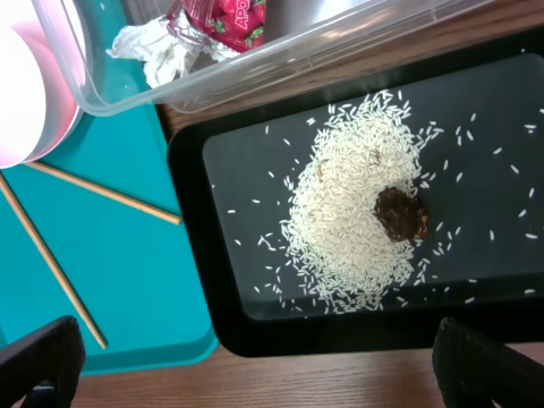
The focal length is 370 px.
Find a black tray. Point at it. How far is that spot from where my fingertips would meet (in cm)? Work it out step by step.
Where the fingertips would meet: pixel (255, 337), depth ≈ 9.5 cm
Black tray: pixel (532, 296), depth ≈ 25.9 cm
Ahead = object depth − fingertip depth = 25.9 − 9.5 = 16.4 cm
Right of the fingertips ≈ 19.6 cm
Down from the fingertips ≈ 3.2 cm
Total distance = √(ahead² + right² + down²) = √(16.4² + 19.6² + 3.2²) = 25.8 cm
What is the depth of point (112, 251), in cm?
35.6
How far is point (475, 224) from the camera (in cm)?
25.9
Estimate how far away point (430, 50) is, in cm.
24.6
